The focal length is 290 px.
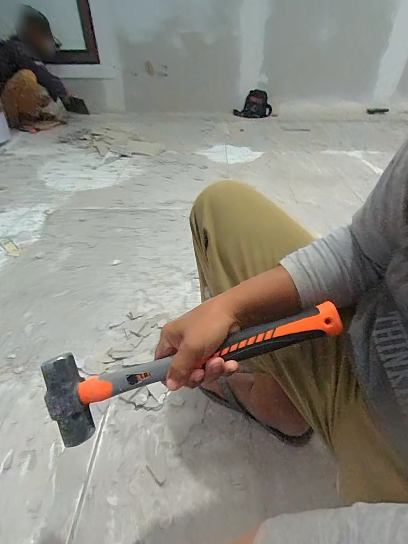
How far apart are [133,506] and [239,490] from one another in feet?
0.588

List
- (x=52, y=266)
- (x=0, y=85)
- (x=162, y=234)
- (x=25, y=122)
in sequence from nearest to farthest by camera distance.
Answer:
(x=52, y=266), (x=162, y=234), (x=0, y=85), (x=25, y=122)

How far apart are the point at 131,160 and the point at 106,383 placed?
166.2cm

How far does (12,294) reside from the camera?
0.852 metres

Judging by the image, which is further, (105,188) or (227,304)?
(105,188)

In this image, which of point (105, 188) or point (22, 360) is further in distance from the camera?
point (105, 188)

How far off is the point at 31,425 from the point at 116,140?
1.823 metres

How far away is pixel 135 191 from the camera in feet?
4.728

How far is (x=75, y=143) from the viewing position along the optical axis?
1983 mm

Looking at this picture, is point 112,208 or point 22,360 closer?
point 22,360

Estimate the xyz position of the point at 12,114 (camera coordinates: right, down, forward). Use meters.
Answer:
(-1.331, -1.092, 2.018)

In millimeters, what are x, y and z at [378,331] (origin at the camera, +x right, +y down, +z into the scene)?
(171, 58, 286)

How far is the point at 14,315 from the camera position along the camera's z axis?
2.612 feet

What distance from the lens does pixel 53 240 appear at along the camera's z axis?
1.081 meters

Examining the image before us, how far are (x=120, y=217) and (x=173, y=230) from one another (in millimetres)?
249

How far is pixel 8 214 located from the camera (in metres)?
1.265

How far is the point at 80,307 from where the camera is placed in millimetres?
818

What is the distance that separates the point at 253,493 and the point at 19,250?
1.030 meters

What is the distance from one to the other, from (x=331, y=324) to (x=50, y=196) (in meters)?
1.443

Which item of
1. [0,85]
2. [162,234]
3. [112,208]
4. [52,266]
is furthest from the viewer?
[0,85]

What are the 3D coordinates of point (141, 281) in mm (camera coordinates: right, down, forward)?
(-196, 29, 913)

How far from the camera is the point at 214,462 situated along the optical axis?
532 millimetres

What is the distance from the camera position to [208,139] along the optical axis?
8.424 feet
